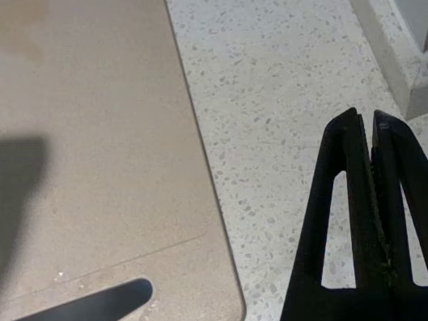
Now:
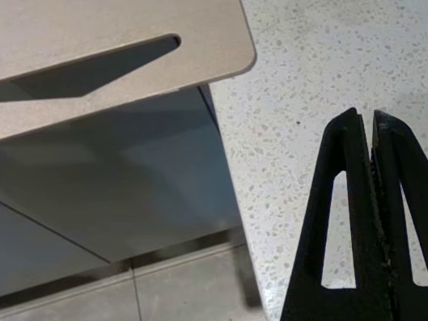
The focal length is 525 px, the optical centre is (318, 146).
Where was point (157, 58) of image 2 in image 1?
[122, 317]
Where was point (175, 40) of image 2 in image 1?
[144, 286]
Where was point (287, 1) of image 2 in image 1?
[282, 225]
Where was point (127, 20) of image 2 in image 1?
[86, 259]
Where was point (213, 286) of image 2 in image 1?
out of view
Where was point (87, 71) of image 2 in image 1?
out of view
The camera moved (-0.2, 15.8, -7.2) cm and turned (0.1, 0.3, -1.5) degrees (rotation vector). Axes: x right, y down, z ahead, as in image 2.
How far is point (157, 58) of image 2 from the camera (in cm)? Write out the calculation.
In image 1: (122, 317)
Lens distortion: small
Without the rotation = (122, 317) rotated by (-0.1, -0.3, 1.5) degrees = (114, 313)
Disparity in y = 313 - 58 = 255 px
Pixels from centre = 313 - 146 = 167 px
Depth = (focal length × move down - pixels from centre × move ahead) / disparity = (525 × 15.8 - 167 × (-7.2)) / 255 = (8295 - (-1202.4)) / 255 = 9497.4 / 255 = 37.2 cm
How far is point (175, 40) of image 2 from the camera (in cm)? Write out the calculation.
In image 1: (144, 286)
Lens distortion: small
Without the rotation = (144, 286) rotated by (-0.1, -0.3, 1.5) degrees = (137, 283)
Disparity in y = 283 - 40 = 243 px
Pixels from centre = 283 - 146 = 137 px
Depth = (focal length × move down - pixels from centre × move ahead) / disparity = (525 × 15.8 - 137 × (-7.2)) / 243 = (8295 - (-986.4)) / 243 = 9281.4 / 243 = 38.2 cm
